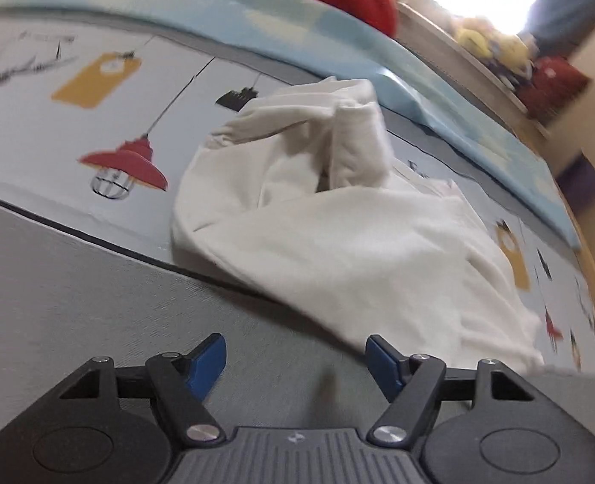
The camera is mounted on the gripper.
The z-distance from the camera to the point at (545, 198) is 69.6 cm.
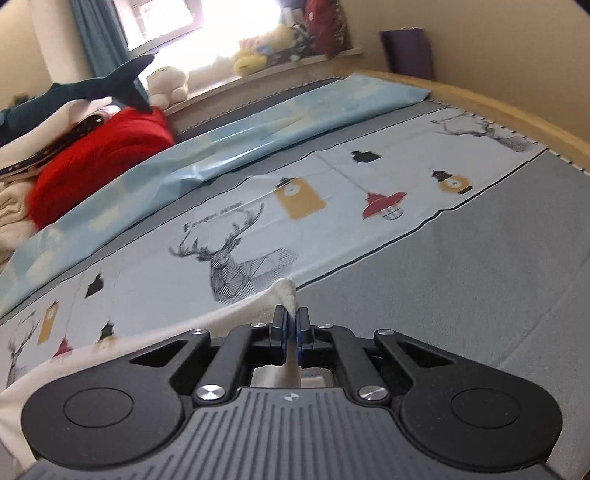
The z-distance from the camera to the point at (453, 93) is 58.0 cm.
